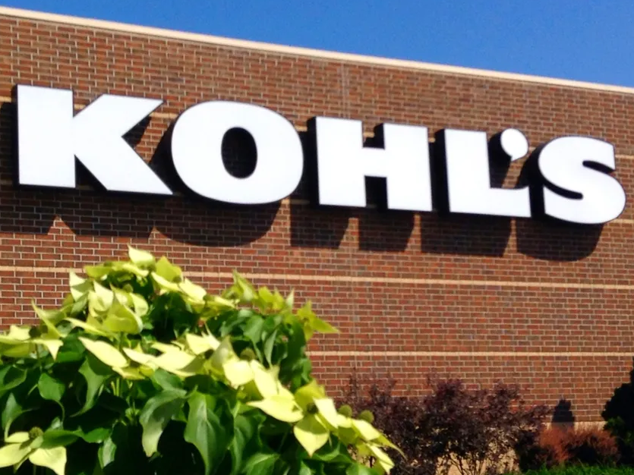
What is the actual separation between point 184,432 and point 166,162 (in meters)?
13.3

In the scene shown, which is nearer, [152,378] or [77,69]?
[152,378]

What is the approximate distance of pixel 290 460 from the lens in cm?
423

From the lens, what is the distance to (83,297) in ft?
15.7

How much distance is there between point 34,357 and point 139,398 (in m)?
0.49

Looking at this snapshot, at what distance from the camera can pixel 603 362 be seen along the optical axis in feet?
66.3

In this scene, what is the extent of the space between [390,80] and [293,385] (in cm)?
1499

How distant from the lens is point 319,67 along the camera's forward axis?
1876 centimetres

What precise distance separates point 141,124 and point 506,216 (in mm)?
6056

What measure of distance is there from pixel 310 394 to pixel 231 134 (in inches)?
537

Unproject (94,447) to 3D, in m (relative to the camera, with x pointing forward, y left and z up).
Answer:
(4.20, 0.76, -0.72)

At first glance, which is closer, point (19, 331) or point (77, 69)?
point (19, 331)

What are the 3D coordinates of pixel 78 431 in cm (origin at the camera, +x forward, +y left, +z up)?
(407, 79, -64)

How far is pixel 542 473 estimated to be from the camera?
1578 cm

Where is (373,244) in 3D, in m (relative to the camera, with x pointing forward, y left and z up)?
(18.60, -0.86, -0.11)

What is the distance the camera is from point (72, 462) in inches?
165

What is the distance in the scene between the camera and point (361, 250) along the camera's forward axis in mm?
18481

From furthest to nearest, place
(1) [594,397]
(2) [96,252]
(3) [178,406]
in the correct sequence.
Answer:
(1) [594,397] > (2) [96,252] > (3) [178,406]

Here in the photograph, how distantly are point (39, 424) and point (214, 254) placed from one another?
1321cm

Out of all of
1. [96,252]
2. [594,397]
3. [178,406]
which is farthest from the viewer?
[594,397]

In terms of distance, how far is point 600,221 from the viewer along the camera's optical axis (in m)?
20.2

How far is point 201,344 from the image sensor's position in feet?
13.9

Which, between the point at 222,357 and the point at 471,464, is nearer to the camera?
the point at 222,357
